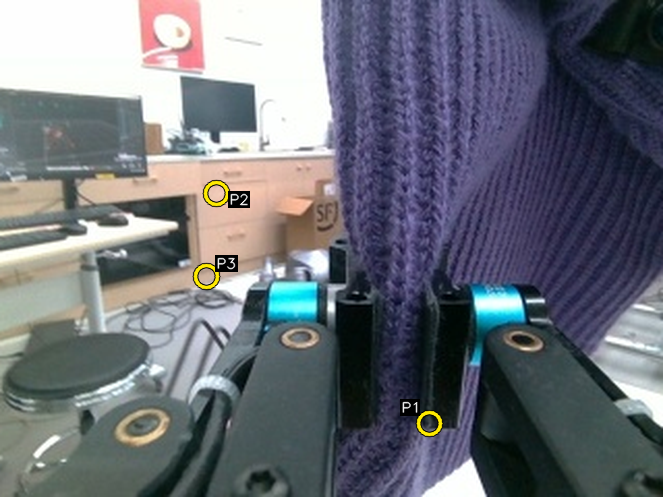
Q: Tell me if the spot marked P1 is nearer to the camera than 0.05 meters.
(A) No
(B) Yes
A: (A) No
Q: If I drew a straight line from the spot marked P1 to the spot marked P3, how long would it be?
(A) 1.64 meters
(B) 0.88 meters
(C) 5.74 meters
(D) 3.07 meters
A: (D) 3.07 meters
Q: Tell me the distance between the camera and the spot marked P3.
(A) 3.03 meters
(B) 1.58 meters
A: (A) 3.03 meters
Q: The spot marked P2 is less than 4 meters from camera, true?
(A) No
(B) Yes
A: (B) Yes
